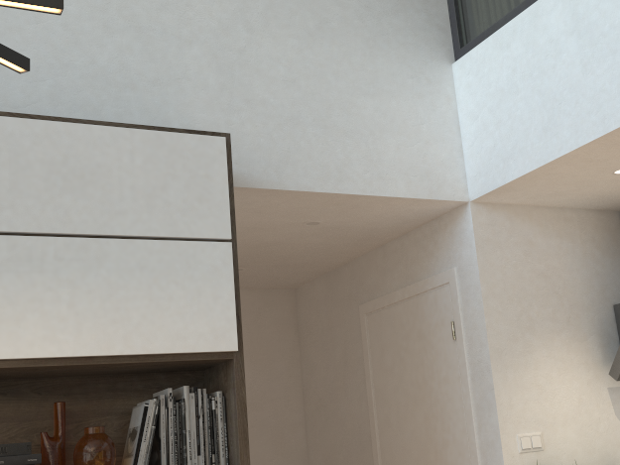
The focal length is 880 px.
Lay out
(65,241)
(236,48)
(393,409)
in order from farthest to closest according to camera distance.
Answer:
1. (393,409)
2. (236,48)
3. (65,241)

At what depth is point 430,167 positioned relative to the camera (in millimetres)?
4013

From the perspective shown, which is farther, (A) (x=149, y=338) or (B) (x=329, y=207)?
(B) (x=329, y=207)

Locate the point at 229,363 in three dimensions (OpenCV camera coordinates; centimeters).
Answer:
(-27, 45, 307)

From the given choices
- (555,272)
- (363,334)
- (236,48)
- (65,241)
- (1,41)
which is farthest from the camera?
(363,334)

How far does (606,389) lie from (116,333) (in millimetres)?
2427

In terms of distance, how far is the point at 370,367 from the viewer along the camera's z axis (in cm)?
485

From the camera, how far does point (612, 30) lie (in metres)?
3.26

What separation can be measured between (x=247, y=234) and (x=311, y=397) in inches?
62.7

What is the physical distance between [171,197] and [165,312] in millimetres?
400

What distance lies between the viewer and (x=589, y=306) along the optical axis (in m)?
4.21

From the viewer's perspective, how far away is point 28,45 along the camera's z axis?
3.36 metres

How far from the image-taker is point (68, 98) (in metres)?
3.37

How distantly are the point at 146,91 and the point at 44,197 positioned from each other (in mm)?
793

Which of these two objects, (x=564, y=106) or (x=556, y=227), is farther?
(x=556, y=227)

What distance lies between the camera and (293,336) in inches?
225

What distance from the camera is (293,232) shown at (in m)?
4.35

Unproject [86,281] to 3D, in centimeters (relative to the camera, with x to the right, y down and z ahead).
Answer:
(-71, 15, 287)

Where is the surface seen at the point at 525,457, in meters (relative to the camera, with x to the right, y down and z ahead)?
(0.95, 0.99, 3.82)

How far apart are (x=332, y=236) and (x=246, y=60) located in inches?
44.4

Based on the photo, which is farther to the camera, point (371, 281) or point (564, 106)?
point (371, 281)

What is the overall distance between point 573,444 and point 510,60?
177cm

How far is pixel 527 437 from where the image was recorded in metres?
3.84
